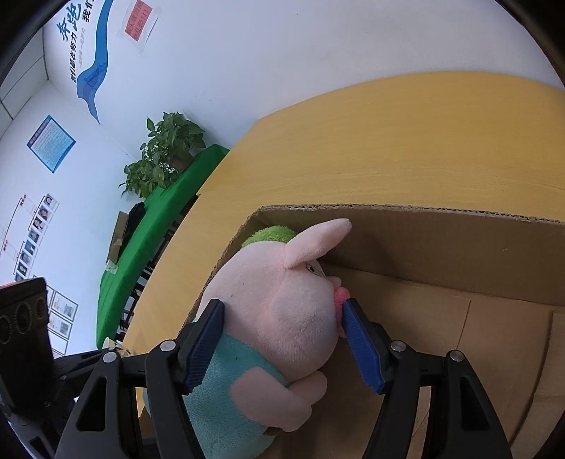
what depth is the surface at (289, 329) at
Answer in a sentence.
Seen from the camera, the surface at (289, 329) lies at a depth of 3.9 in.

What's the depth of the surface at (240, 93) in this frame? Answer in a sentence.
The picture puts the surface at (240, 93) at a depth of 24.8 in.

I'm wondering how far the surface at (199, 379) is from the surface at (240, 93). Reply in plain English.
Straight-line distance, the surface at (240, 93) to the surface at (199, 379): 32.7 in.

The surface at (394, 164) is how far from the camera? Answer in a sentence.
Relative to the camera, the surface at (394, 164) sits at a depth of 8.4 in.

